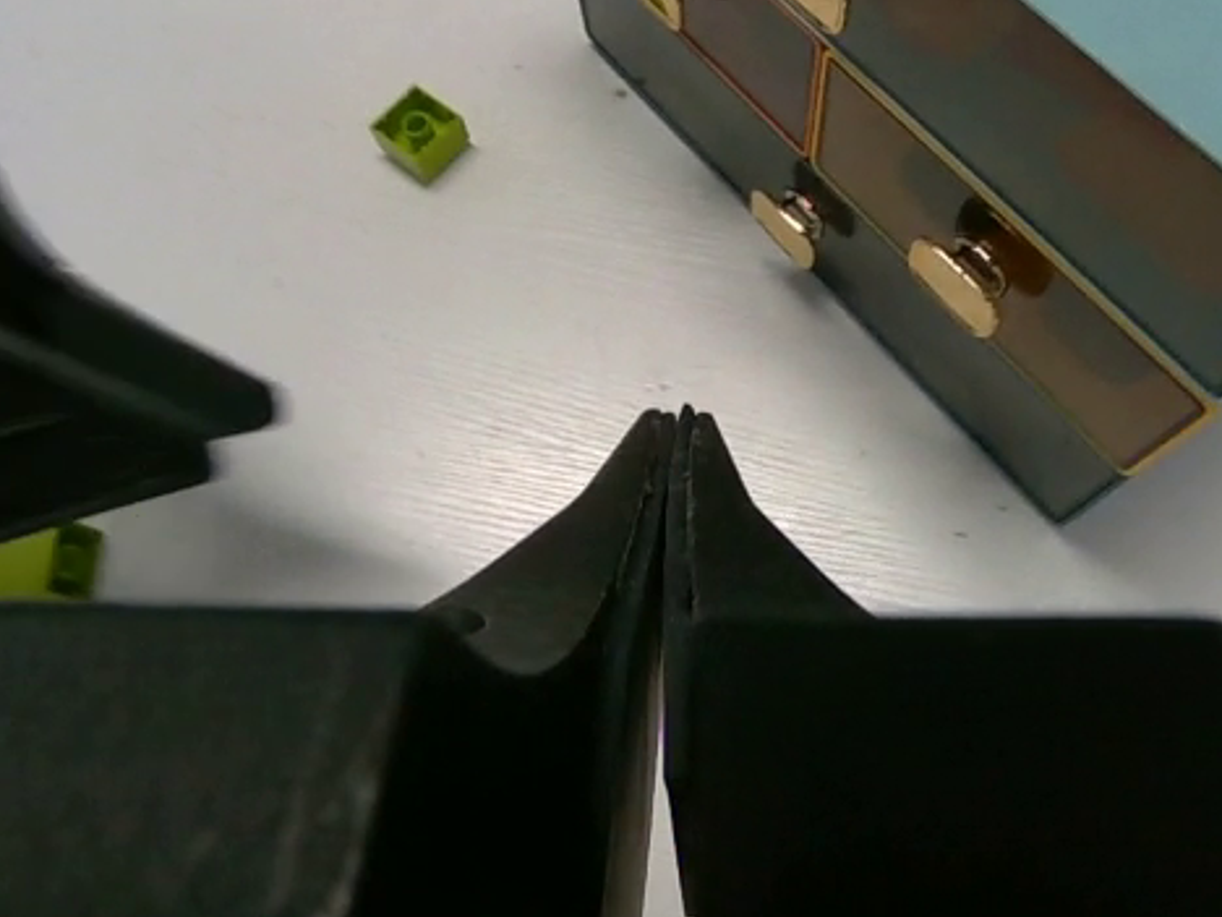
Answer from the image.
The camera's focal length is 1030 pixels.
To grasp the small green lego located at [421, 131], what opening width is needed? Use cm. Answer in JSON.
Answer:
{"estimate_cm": 3.9}
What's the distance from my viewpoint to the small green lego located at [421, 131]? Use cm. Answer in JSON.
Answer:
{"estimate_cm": 48.5}
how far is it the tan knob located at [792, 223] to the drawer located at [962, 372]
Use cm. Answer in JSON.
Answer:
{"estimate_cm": 9.1}
